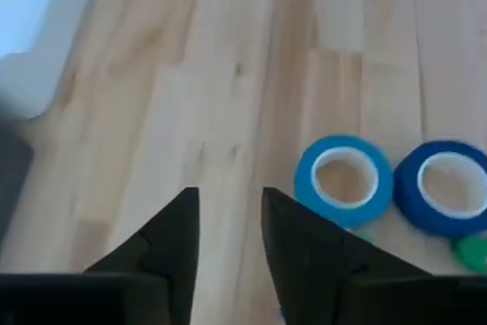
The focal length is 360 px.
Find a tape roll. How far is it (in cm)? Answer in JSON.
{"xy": [346, 148], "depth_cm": 24.5}
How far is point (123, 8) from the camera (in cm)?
36.1
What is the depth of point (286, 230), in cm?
8.2
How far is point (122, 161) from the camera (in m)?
0.294
